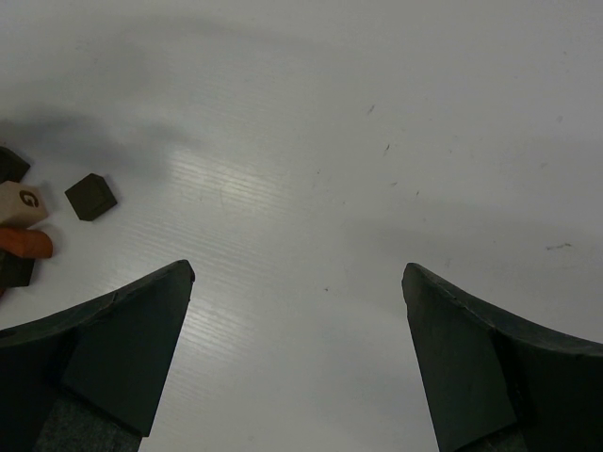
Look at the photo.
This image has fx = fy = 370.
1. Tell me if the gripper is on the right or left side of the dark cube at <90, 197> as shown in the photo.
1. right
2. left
1
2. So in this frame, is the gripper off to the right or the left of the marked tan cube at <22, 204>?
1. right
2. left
1
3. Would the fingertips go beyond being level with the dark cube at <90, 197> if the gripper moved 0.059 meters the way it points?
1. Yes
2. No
2
